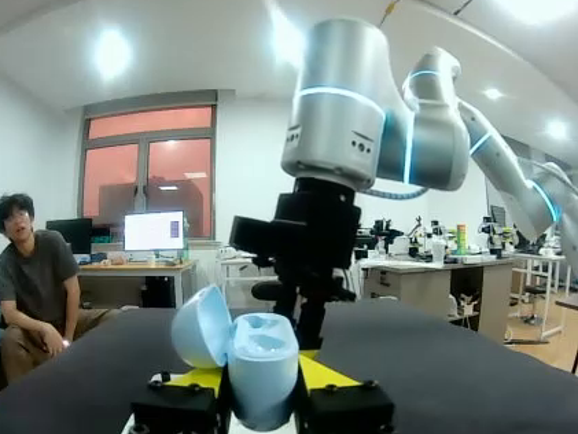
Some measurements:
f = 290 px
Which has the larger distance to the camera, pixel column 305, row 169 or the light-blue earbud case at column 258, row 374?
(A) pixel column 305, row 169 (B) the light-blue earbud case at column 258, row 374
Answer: (A) pixel column 305, row 169
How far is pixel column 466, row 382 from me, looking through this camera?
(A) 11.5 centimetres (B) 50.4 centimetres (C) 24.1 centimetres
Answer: (C) 24.1 centimetres
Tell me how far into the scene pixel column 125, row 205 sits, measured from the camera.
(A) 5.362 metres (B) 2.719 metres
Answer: (B) 2.719 metres
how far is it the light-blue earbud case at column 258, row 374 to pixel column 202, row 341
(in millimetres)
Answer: 22 millimetres.
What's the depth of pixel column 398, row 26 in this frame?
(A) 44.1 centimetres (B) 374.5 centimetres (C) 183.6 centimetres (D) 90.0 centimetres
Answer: (C) 183.6 centimetres
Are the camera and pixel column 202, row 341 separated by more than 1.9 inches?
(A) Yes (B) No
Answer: (A) Yes
